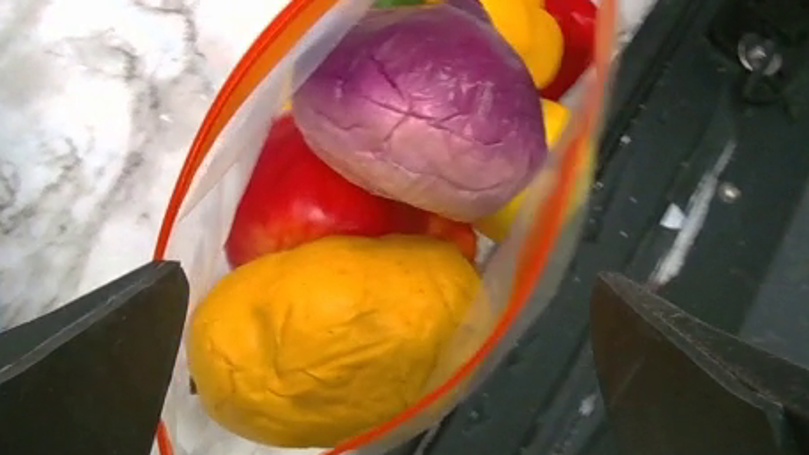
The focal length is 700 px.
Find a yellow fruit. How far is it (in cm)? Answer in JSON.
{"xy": [324, 335], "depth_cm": 17.5}
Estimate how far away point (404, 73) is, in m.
0.167
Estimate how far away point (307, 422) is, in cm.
17.9
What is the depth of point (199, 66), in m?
0.352
